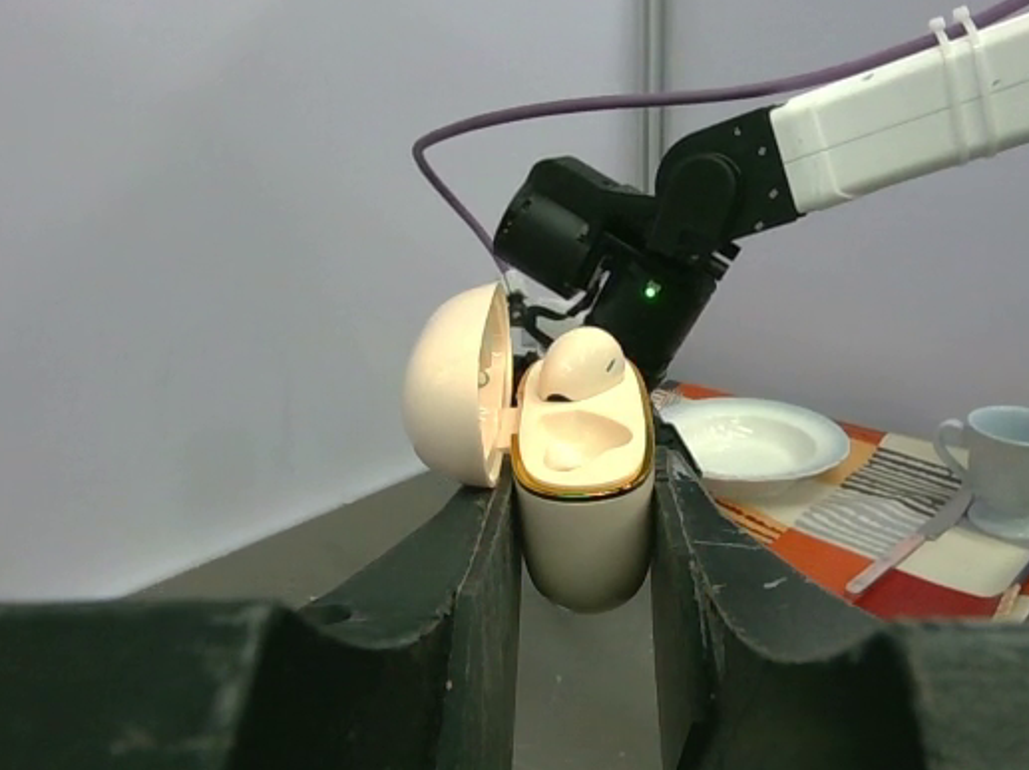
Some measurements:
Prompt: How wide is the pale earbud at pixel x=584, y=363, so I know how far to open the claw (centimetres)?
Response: 1.5 centimetres

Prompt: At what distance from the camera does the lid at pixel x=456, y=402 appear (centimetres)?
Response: 11.0 centimetres

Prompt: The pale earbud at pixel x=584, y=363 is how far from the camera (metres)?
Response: 0.133 metres

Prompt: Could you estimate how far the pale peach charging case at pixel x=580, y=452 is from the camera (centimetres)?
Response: 11.7 centimetres

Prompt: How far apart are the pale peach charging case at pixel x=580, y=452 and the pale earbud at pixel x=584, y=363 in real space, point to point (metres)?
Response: 0.021 metres

